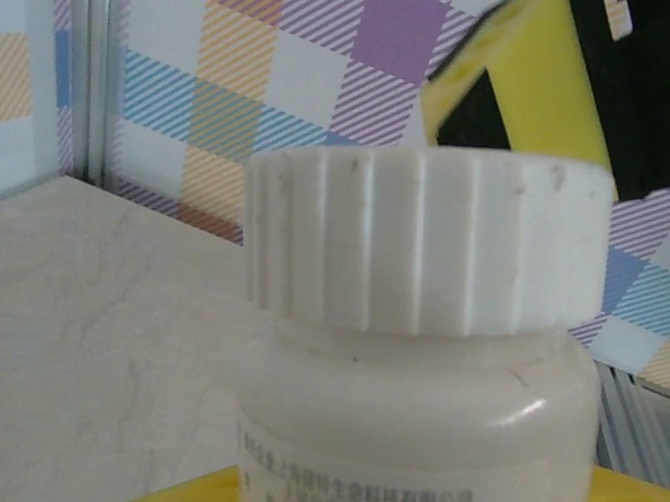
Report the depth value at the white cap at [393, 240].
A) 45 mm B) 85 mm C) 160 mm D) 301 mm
A)
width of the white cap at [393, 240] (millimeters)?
17 mm
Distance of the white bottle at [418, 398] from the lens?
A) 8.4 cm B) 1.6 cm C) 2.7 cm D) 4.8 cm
D)
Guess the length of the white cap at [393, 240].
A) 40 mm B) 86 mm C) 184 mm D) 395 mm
A)
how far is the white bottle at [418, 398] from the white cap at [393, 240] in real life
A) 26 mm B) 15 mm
B)
